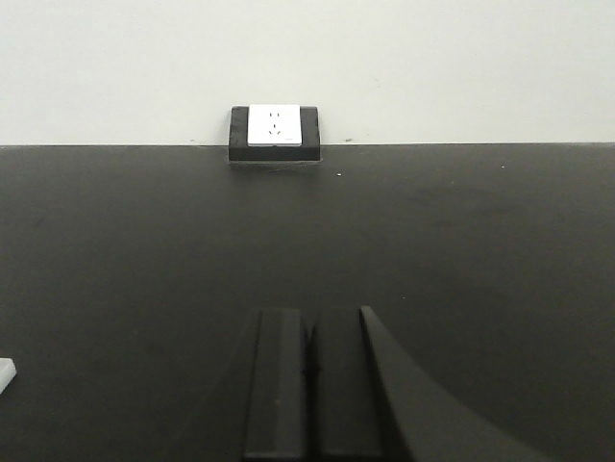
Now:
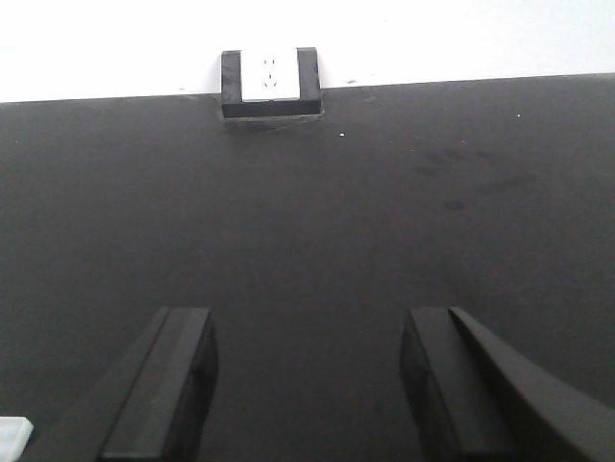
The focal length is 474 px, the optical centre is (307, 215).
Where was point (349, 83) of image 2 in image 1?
[346, 141]
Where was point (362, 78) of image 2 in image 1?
[359, 137]
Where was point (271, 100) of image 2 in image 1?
[274, 145]
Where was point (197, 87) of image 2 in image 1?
[206, 139]
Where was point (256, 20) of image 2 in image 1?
[264, 81]
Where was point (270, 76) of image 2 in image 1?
[274, 126]
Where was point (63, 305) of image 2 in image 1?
[62, 284]
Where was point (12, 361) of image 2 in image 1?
[4, 323]
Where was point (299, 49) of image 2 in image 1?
[302, 107]
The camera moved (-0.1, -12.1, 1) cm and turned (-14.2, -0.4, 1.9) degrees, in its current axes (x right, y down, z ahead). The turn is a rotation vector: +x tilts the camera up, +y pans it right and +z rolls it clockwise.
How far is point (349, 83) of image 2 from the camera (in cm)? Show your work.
Same point in image 1: (346, 141)
Lens distortion: small
Corrected for the turn = (346, 141) rotated by (14.2, 0.4, -1.9) degrees = (348, 12)
Parallax in y = 12 - 83 = -71 px
Pixels from centre = 12 - 215 = -203 px
Depth = (focal length * move down - pixels from centre * move ahead) / parallax = (474 * (-12.1) - (-203) * 1) / (-71) = (-5735.4 - (-203)) / (-71) = -5532.4 / (-71) = 77.9 cm
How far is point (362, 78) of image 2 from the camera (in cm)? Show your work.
Same point in image 1: (359, 137)
Lens distortion: small
Corrected for the turn = (359, 137) rotated by (14.2, 0.4, -1.9) degrees = (362, 6)
Parallax in y = 6 - 78 = -72 px
Pixels from centre = 6 - 215 = -209 px
Depth = (focal length * move down - pixels from centre * move ahead) / parallax = (474 * (-12.1) - (-209) * 1) / (-72) = (-5735.4 - (-209)) / (-72) = -5526.4 / (-72) = 76.8 cm
